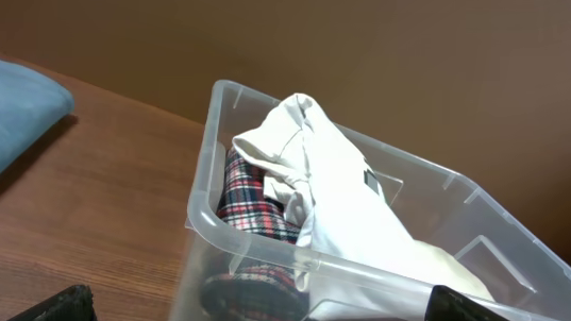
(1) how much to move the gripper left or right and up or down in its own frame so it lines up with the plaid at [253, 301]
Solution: left 0.5 centimetres, down 9.0 centimetres
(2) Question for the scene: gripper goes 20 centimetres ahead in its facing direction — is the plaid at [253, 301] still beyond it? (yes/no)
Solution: no
